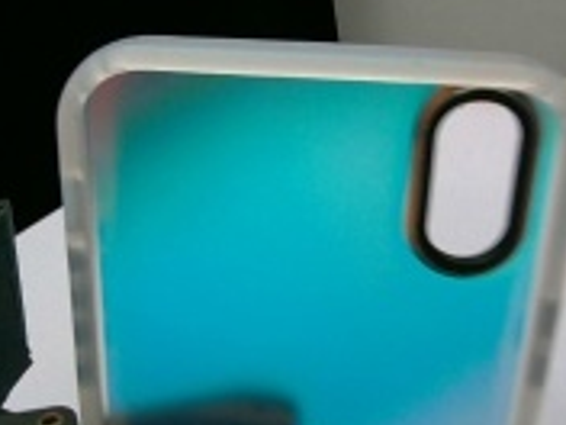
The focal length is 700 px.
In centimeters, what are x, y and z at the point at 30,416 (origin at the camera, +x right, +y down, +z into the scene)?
(-5.0, 4.1, 14.1)

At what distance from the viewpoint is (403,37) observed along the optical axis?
5.665ft

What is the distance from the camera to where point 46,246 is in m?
0.441

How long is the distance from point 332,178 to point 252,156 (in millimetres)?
10

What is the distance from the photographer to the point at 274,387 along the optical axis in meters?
0.100

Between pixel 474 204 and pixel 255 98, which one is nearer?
pixel 255 98

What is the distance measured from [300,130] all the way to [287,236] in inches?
0.56

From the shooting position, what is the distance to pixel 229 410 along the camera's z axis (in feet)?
0.336

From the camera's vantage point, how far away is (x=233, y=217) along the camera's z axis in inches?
3.50

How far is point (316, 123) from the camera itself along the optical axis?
0.274ft

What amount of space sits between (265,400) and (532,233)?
0.044m

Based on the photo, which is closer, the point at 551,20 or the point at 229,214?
the point at 229,214

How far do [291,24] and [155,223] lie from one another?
1536 mm

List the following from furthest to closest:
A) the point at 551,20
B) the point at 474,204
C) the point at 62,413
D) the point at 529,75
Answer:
the point at 551,20, the point at 474,204, the point at 62,413, the point at 529,75

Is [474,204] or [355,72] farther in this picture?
[474,204]

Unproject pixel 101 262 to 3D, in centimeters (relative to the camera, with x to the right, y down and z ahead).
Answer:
(-2.4, 0.6, 9.2)

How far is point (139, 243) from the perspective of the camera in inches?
3.58

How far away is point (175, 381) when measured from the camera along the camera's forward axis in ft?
0.329

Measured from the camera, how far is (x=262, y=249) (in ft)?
0.297

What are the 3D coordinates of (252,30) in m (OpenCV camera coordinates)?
(-0.068, -0.409, 1.550)

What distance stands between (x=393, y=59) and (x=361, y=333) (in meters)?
0.037

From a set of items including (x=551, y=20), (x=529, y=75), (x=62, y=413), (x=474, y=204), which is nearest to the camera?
(x=529, y=75)
